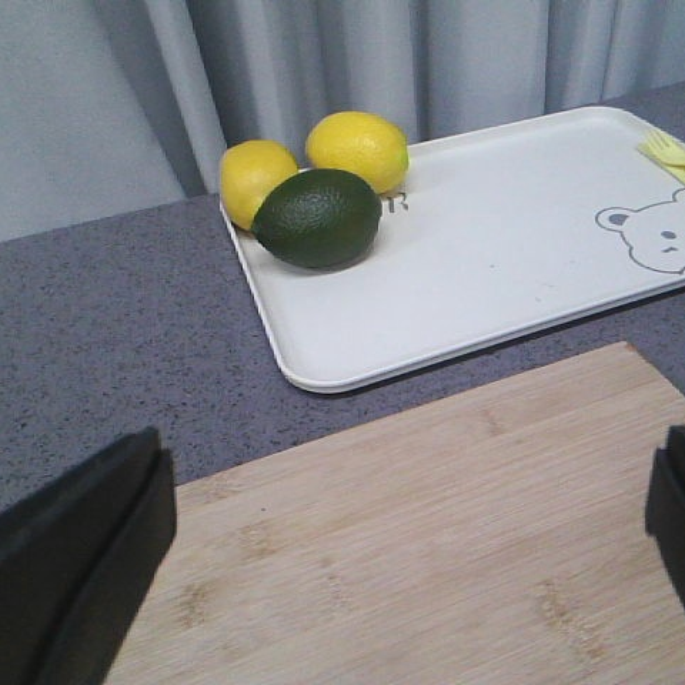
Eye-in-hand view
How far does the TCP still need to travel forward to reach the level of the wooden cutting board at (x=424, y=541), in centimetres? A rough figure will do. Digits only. 15
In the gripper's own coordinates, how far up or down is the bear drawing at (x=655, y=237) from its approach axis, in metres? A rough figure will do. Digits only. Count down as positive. 0.05
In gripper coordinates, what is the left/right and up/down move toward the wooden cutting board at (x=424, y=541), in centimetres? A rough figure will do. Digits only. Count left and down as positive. -1, 12
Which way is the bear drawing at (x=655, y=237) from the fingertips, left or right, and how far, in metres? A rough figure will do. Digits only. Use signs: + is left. -0.18
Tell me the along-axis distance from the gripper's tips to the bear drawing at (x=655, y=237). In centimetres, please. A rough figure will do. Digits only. 38
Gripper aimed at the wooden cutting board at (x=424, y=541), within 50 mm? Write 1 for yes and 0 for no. 0
